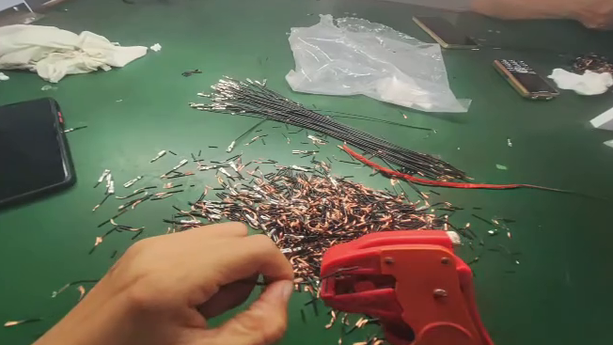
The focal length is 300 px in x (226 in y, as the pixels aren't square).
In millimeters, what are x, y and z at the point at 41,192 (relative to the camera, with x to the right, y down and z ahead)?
(-246, 23, 285)

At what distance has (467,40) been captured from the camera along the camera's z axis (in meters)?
0.552

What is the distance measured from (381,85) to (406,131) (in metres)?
0.109

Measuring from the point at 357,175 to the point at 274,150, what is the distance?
0.099 m

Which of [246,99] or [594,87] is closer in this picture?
[246,99]

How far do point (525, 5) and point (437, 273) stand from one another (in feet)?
2.517

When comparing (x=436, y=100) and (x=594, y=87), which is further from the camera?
(x=594, y=87)

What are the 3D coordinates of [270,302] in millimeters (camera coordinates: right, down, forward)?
(-16, 72, 150)

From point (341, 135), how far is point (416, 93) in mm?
137

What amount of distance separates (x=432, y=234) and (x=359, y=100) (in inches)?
11.90

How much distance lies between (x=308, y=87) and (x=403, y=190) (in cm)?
21.3

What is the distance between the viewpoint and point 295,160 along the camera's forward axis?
1.114 feet

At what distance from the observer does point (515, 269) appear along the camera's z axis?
298mm

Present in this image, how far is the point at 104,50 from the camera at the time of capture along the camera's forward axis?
1.271ft

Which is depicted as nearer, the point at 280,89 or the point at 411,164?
the point at 411,164

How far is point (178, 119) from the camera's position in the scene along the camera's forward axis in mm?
353

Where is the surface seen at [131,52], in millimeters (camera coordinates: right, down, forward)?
(-271, -242, 408)

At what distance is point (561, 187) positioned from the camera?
35.8cm

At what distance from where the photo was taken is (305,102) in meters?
0.396

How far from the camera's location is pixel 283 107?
379mm

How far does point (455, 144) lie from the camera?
0.380 m
